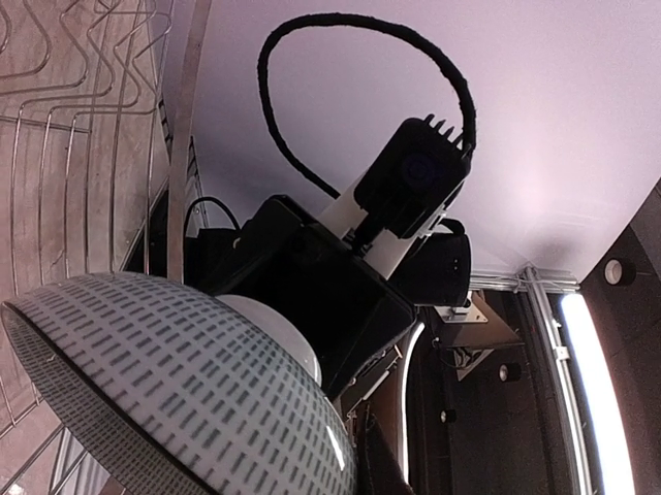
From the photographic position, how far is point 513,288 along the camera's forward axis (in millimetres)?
778

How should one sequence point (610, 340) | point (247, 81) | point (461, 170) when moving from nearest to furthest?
point (461, 170) → point (247, 81) → point (610, 340)

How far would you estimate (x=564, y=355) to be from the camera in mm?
615

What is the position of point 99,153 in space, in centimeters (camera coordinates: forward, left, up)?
(29.3, 22.2, 9.1)

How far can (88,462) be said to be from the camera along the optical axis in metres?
0.267

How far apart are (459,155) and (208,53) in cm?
42.2

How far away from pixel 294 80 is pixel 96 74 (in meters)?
0.272

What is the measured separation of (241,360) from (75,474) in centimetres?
35.2

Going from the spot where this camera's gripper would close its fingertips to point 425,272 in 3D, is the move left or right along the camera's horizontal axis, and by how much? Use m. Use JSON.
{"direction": "right", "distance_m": 0.064}

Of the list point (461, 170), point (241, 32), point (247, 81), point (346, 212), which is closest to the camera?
point (461, 170)

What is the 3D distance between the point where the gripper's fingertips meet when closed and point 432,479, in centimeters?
467.6

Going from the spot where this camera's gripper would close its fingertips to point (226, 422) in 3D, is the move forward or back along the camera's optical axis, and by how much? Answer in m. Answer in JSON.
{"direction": "back", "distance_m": 0.046}

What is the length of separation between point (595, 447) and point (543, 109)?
23.18 inches

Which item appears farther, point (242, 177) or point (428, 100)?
point (242, 177)

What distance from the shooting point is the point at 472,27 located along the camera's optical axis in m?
0.390

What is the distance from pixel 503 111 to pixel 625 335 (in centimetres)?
296.2

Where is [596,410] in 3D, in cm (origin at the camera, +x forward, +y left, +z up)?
(49.8, -48.4, -29.8)

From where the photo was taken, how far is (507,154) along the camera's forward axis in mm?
543

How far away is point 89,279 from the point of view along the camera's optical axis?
0.205ft

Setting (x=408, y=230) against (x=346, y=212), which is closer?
(x=408, y=230)

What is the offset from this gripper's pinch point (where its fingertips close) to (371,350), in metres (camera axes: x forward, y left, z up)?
(0.063, -0.016, 0.006)

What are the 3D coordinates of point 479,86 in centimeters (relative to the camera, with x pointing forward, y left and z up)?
(45.7, -21.1, 23.2)

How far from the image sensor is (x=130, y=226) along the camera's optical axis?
14.97 inches

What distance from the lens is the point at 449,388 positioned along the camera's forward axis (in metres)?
4.071

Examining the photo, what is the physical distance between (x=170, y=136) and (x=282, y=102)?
0.166m

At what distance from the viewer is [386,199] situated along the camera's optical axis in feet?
0.519

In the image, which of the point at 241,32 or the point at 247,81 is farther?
the point at 247,81
